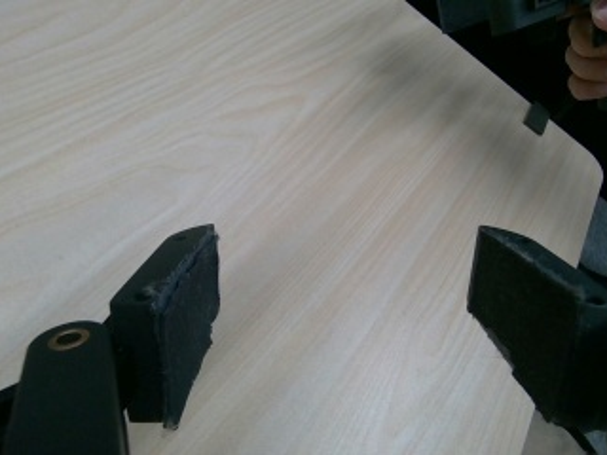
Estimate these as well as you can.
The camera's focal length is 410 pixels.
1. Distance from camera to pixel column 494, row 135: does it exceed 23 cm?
yes
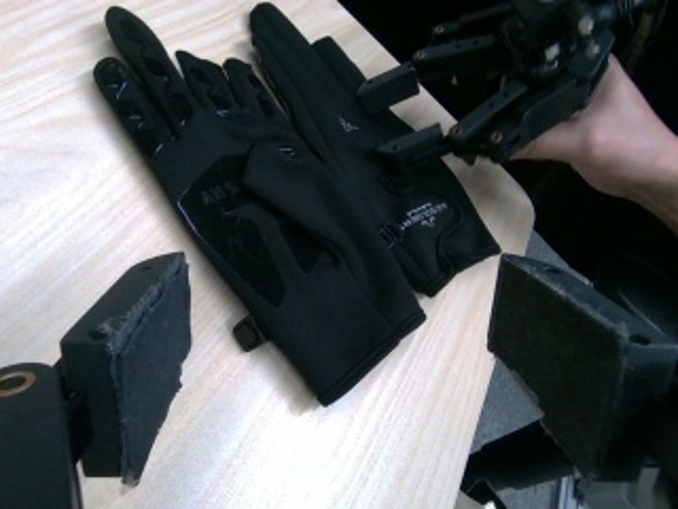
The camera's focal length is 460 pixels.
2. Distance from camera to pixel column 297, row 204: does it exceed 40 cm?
no
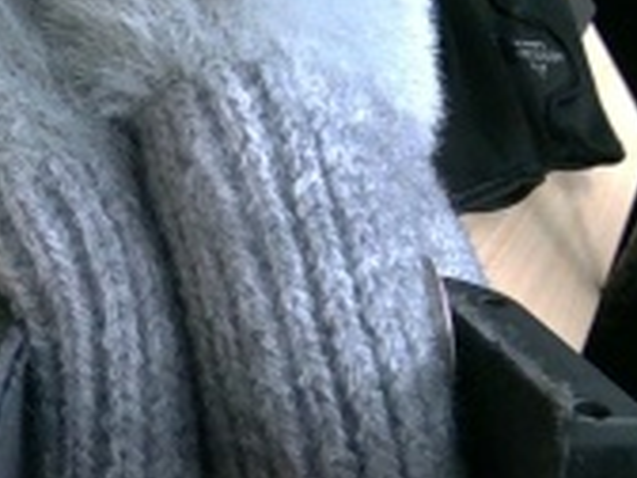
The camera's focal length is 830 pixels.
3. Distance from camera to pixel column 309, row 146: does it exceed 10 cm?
no
